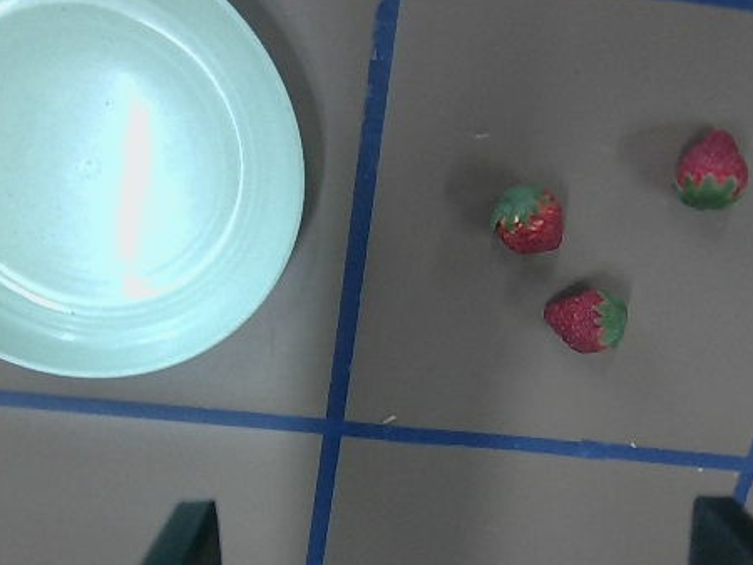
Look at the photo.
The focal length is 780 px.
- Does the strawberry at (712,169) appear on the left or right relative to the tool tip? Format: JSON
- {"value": "right"}
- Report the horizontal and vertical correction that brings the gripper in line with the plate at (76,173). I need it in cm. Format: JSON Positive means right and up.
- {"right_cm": -16.3, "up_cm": 6.6}
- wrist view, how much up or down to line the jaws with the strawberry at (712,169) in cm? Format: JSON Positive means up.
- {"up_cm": 6.7}
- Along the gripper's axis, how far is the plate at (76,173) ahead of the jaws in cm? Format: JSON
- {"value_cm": 21.3}
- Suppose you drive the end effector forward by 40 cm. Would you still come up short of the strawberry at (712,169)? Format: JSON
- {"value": false}
